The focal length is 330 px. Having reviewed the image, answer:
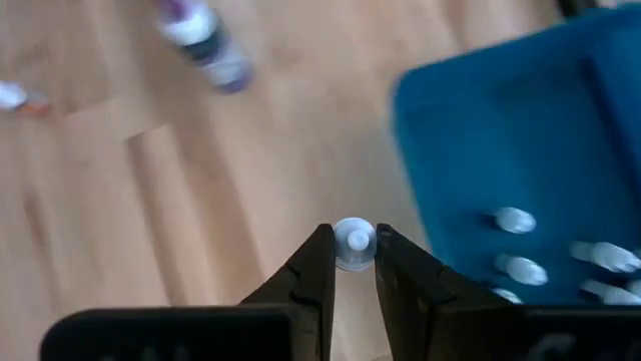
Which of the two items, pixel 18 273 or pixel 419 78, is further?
pixel 18 273

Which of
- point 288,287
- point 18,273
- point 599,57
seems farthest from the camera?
point 18,273

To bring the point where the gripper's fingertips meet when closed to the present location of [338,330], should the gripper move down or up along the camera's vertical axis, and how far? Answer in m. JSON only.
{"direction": "down", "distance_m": 0.105}

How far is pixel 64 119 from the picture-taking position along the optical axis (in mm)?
300

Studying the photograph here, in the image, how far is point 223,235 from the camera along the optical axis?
0.282 m

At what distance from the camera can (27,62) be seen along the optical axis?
0.308 m

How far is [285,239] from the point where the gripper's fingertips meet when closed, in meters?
0.179

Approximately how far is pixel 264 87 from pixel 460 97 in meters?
0.172

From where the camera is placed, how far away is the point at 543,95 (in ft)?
0.910

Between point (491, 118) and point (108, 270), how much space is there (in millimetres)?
360

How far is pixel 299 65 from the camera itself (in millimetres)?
294

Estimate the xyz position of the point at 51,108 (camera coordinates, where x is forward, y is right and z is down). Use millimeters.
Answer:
(302, -257, -68)

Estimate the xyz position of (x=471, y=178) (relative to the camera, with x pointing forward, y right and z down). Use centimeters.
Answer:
(27.5, 12.4, -0.2)

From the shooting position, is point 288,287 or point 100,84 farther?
point 100,84

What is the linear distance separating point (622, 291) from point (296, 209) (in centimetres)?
24.9

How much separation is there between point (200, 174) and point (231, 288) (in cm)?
10.3

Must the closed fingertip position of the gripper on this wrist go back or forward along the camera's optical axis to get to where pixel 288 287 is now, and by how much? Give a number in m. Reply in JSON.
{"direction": "back", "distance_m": 0.045}

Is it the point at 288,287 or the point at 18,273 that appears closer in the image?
the point at 288,287

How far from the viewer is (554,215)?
0.884 ft

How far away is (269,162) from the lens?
0.941ft

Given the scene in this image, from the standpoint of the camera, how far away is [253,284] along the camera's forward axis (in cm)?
27.6

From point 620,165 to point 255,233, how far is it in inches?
12.26

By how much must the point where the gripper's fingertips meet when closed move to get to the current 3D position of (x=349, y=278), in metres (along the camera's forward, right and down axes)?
(0.164, 0.010, 0.063)

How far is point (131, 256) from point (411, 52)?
1.007 feet

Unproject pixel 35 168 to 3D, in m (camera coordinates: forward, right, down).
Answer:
(0.296, -0.267, -0.012)

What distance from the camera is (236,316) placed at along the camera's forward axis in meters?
0.035

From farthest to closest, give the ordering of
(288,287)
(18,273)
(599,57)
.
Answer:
(18,273), (599,57), (288,287)
